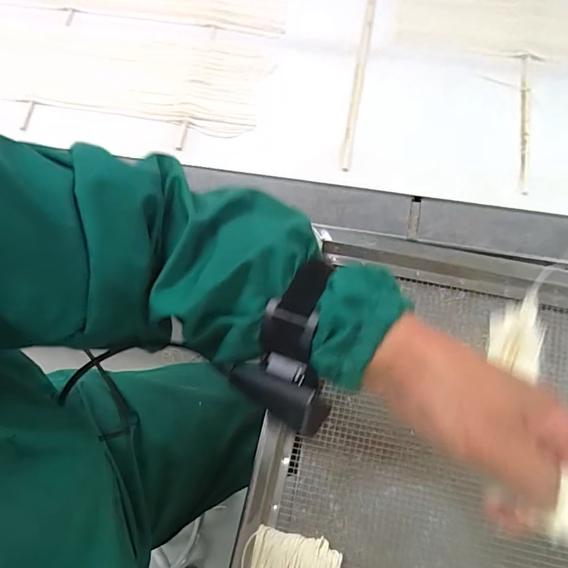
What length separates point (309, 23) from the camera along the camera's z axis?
640mm

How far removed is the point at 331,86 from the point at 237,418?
41.8 cm

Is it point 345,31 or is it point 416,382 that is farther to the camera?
point 345,31

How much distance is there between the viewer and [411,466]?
1.381ft

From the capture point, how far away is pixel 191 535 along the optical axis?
0.903 metres

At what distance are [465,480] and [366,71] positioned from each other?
19.75 inches

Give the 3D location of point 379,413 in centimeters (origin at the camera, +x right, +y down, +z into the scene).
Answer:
(10.0, 13.8, 44.7)

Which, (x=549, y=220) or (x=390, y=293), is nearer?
(x=390, y=293)

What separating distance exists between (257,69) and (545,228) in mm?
404

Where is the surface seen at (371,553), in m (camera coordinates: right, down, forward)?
(0.084, 0.258, 0.389)

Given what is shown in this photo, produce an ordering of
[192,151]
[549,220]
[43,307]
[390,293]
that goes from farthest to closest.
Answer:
[192,151]
[549,220]
[390,293]
[43,307]

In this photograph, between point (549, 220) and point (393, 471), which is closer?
point (393, 471)

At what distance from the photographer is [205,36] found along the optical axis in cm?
63.8

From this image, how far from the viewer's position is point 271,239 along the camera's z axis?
0.281 metres

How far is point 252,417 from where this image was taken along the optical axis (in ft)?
1.574

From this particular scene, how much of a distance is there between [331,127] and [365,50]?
0.422 ft

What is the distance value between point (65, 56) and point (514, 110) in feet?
1.801

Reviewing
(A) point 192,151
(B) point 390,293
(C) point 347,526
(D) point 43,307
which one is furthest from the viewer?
(A) point 192,151

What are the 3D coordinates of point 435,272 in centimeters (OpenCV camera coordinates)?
(17.1, -0.9, 50.2)

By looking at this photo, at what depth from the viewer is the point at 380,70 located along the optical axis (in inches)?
23.69

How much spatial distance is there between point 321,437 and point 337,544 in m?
0.102

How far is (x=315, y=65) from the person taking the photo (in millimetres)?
606

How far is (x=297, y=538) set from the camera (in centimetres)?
38.4
